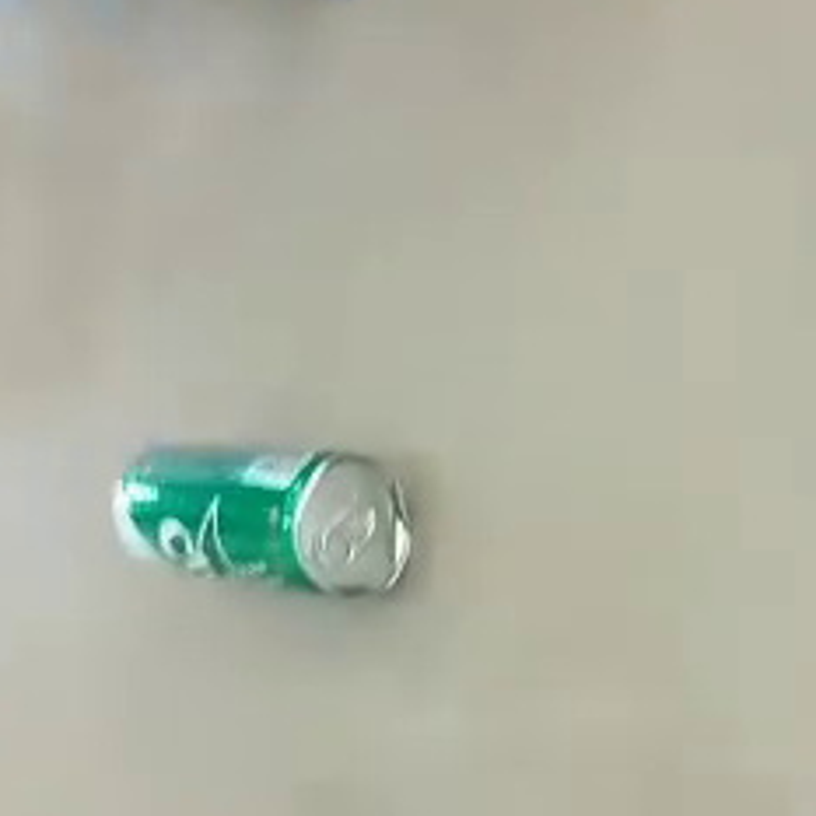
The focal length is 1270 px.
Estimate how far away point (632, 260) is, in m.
0.365
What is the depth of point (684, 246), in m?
0.351
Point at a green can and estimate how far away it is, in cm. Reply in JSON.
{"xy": [264, 523], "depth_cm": 41.6}
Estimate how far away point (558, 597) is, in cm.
36.9
